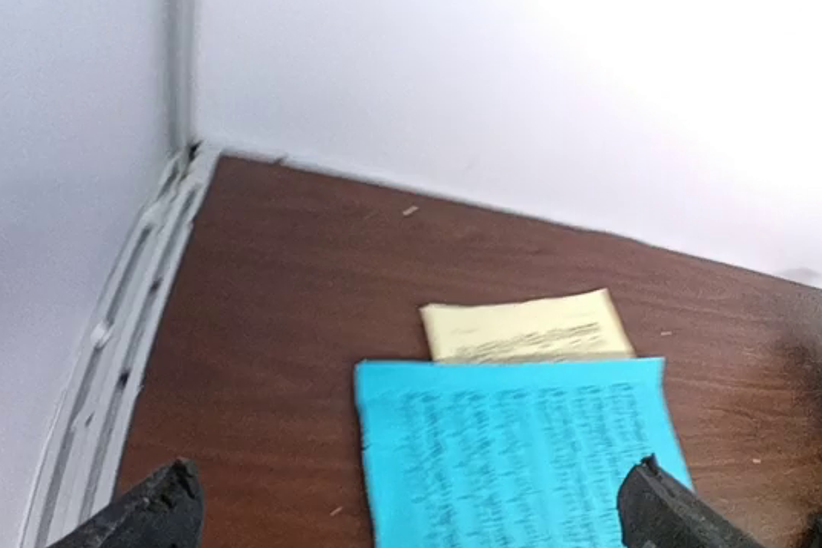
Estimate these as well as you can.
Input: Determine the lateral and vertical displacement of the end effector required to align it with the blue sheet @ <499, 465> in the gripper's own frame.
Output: Right by 0.07 m and down by 0.23 m.
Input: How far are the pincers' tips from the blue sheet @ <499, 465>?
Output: 0.31 m.
